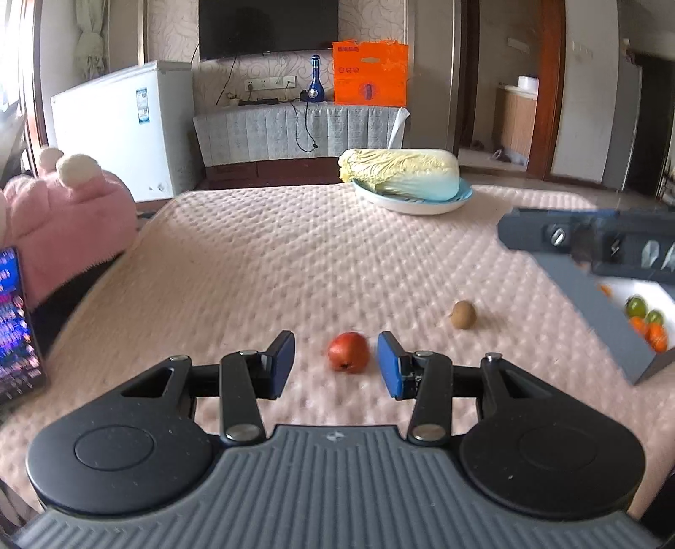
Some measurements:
What's the minimum gripper opening that fits around the small red fruit? Use a full sentence.
The width across the small red fruit works out to 0.032 metres.
Which one's nearer, the small red fruit or the brown kiwi? Use a full sentence.
Of the small red fruit and the brown kiwi, the lower depth value goes to the small red fruit.
Of the napa cabbage and the grey box, which one is farther from the camera? Use a full sentence.
Of the grey box and the napa cabbage, the one farther from the camera is the napa cabbage.
